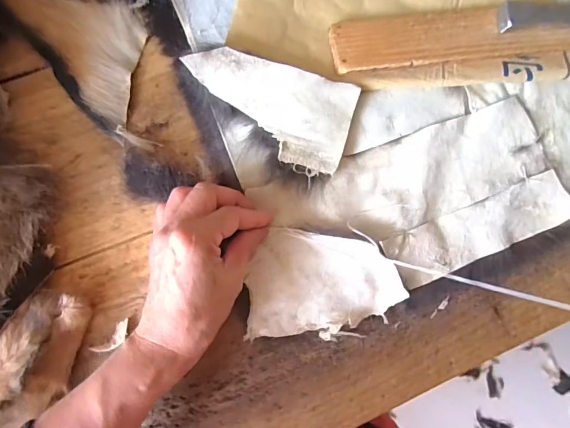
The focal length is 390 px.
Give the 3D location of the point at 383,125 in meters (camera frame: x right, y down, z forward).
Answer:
(0.086, -0.078, 0.344)

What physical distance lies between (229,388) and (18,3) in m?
0.370

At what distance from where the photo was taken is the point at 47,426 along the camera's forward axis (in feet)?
0.752

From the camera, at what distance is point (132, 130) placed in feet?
1.093

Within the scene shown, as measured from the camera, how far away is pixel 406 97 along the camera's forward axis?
0.353 m

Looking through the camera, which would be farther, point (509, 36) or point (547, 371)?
point (547, 371)

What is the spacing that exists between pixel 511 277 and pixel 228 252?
0.246 metres

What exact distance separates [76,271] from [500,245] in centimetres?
35.8

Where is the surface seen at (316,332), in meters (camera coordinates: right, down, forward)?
(0.026, 0.100, 0.326)

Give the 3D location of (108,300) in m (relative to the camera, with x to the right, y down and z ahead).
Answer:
(-0.146, 0.071, 0.315)

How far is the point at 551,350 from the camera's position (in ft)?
3.904

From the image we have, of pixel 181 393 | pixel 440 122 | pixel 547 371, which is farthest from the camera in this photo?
pixel 547 371

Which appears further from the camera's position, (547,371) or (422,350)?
(547,371)

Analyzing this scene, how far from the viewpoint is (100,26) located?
0.337 m

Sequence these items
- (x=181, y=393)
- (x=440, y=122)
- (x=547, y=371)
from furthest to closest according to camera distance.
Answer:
(x=547, y=371) → (x=440, y=122) → (x=181, y=393)

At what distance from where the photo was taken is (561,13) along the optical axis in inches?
13.89

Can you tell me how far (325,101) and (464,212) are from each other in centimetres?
15.4

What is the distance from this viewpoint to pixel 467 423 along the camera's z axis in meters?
1.157

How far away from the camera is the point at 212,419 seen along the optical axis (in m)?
0.315

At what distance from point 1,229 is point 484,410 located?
1.318 meters

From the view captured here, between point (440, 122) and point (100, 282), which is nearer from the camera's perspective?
point (100, 282)

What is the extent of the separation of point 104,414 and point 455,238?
29.6 cm

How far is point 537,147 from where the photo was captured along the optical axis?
35.3 cm
